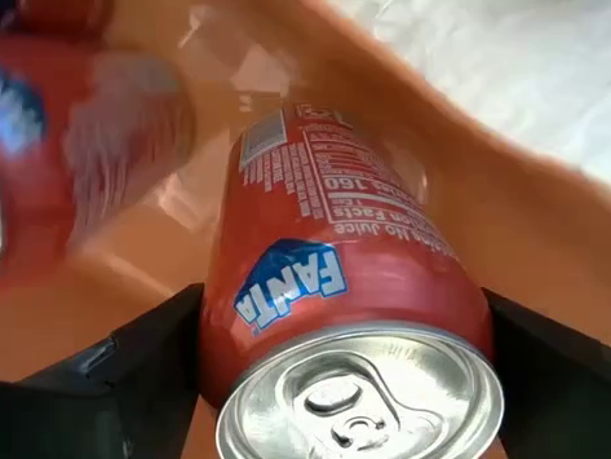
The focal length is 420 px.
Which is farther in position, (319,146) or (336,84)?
(336,84)

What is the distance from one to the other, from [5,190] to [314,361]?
70 mm

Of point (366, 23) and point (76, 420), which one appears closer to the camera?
point (76, 420)

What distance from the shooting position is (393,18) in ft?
0.596

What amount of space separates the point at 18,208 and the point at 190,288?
41mm

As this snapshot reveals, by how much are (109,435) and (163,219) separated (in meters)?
0.166

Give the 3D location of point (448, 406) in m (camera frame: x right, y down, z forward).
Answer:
(0.028, 0.034, 0.081)

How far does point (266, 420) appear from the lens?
7.6 centimetres

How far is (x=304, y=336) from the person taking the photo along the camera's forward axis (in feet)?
0.225

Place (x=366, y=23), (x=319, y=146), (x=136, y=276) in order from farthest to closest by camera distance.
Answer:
(x=136, y=276), (x=366, y=23), (x=319, y=146)

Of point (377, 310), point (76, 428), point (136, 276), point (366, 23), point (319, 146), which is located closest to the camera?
point (76, 428)

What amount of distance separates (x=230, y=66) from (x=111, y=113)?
8.0 centimetres

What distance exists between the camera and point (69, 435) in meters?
0.049

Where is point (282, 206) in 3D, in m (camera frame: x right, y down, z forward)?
(-0.005, -0.005, 0.091)

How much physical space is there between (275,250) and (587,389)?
2.16 inches

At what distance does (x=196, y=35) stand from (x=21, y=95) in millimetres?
111

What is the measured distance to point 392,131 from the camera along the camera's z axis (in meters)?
0.199

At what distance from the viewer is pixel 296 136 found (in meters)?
0.125

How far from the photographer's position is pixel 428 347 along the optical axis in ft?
0.241

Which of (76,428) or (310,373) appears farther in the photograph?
(310,373)

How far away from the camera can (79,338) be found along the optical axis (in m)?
0.186

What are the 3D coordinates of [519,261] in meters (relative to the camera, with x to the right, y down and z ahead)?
(0.105, 0.016, 0.209)

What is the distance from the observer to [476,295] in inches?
3.30
